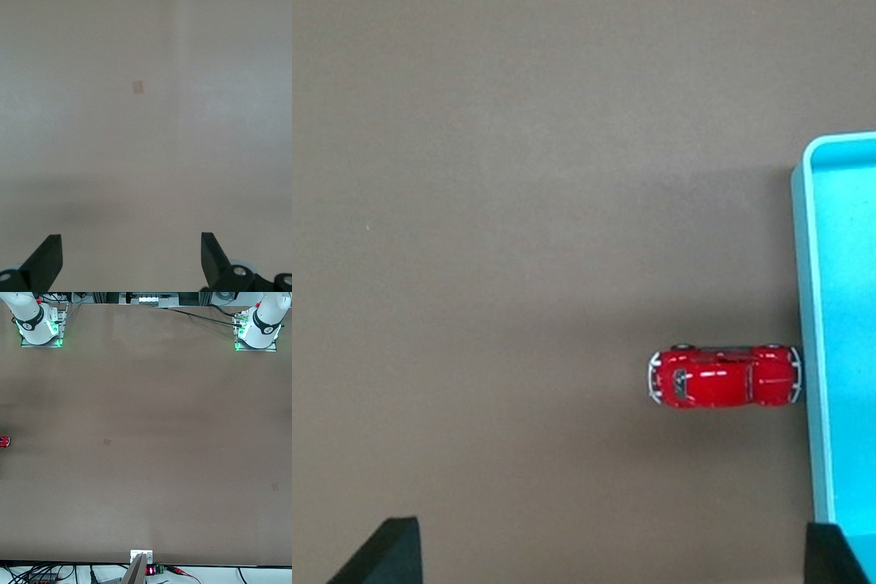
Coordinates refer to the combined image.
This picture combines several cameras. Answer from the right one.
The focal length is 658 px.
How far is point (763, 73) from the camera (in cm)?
49.2
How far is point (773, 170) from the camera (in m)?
0.50
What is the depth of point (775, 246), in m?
0.51
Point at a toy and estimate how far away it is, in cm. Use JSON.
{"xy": [724, 376], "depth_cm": 46.4}
